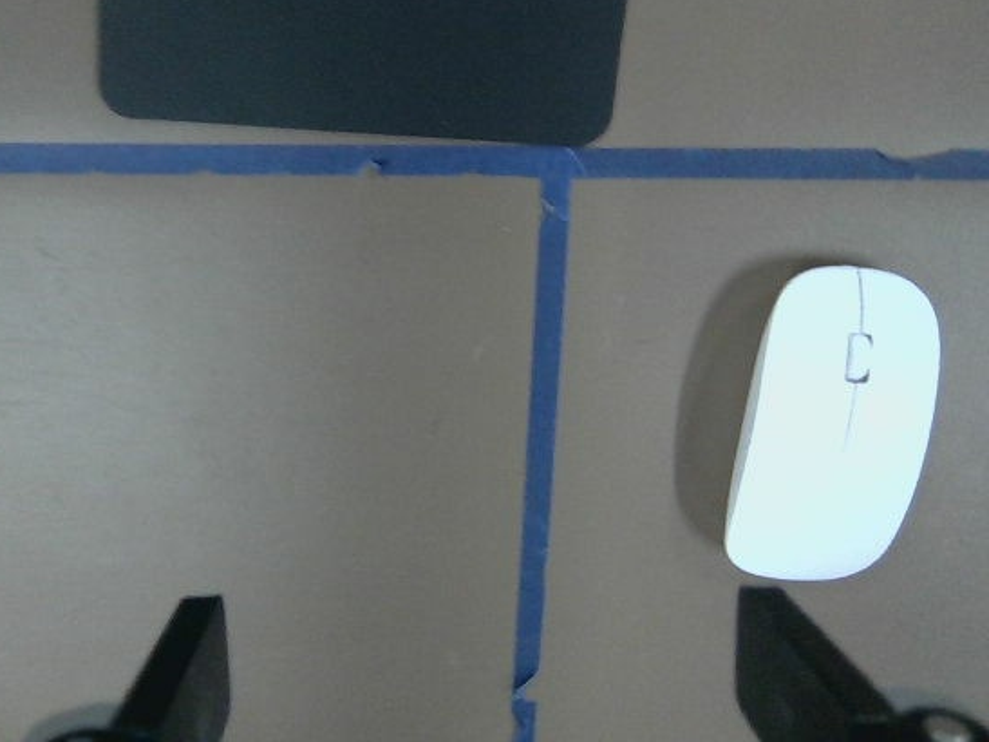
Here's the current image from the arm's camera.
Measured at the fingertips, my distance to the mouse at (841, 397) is 17.1 cm.
